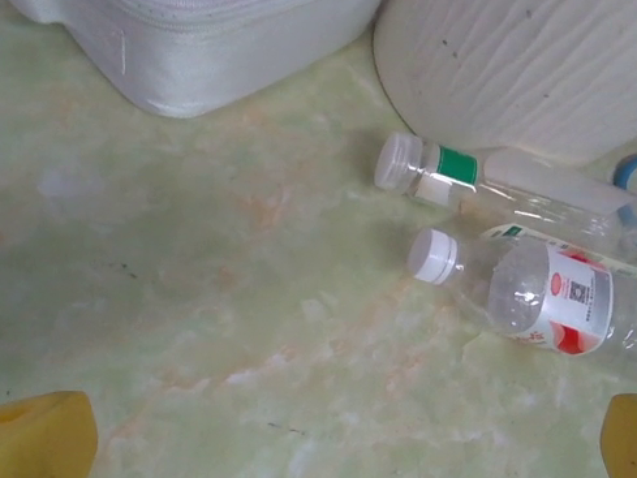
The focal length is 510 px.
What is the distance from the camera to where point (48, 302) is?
26.9 cm

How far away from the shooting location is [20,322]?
0.26m

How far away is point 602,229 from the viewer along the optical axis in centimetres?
34.0

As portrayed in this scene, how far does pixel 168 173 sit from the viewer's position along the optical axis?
0.32m

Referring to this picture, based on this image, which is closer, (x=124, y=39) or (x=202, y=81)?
(x=124, y=39)

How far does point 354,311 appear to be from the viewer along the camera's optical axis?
32.0cm

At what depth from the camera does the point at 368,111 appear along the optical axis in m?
0.39

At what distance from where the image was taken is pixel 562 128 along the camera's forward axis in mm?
306

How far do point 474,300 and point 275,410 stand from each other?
14.1 cm

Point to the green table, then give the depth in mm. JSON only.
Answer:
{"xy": [185, 306], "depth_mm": 290}

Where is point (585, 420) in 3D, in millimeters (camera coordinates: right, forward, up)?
(183, 342, -124)

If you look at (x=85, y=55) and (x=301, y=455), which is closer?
(x=301, y=455)

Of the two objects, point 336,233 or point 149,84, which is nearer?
point 149,84

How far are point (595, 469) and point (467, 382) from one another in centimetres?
10.7

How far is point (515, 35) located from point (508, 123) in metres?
0.06

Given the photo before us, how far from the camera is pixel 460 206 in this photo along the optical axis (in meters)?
0.36

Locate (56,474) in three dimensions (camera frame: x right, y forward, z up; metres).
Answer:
(-0.043, 0.085, -0.038)

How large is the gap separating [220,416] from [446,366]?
143mm
